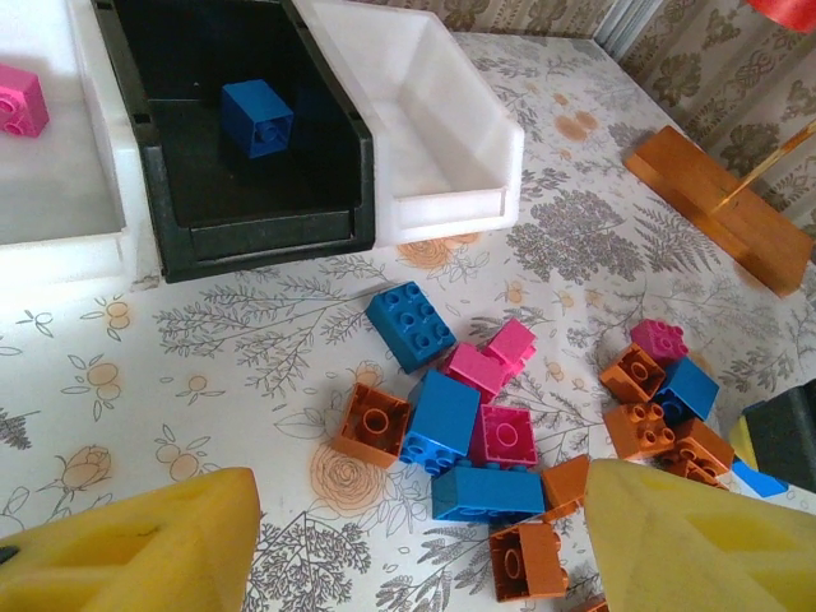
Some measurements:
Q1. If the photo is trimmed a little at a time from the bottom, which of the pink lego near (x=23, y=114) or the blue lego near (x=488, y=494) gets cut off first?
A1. The blue lego.

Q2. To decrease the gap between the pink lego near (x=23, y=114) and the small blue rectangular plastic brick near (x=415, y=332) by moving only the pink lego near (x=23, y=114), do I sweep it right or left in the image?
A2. Right.

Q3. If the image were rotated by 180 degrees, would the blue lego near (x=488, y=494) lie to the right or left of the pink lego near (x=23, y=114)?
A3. Left.

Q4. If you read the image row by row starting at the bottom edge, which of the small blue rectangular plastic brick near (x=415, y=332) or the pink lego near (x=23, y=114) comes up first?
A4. The small blue rectangular plastic brick.

